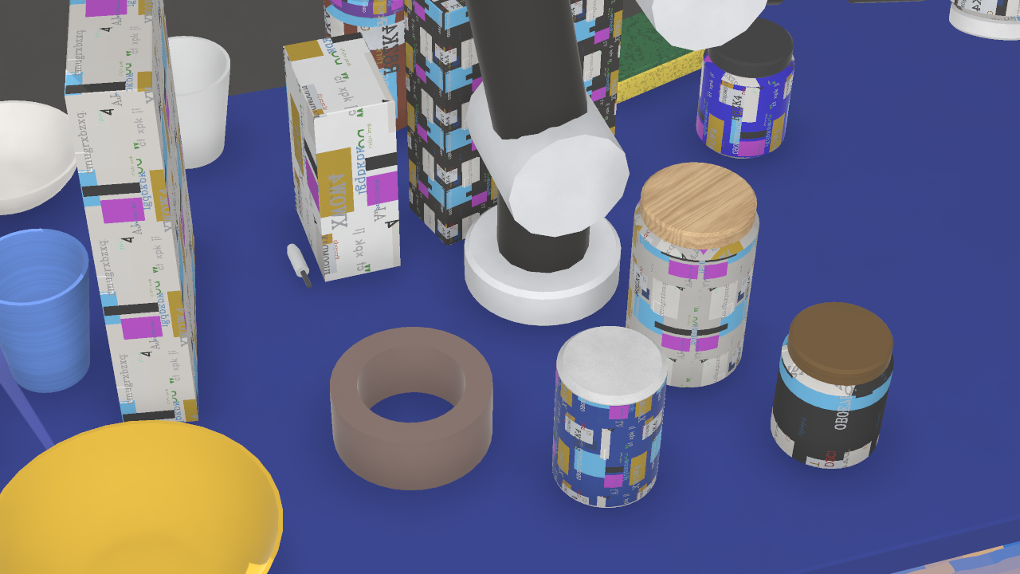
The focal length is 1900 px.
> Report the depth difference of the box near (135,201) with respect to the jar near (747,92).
about -0.32 meters
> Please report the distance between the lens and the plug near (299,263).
about 1.48 meters
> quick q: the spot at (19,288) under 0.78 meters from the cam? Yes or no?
no
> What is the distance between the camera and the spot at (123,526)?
about 1.29 meters
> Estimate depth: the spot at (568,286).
about 1.43 meters
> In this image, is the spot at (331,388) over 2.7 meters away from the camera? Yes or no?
no
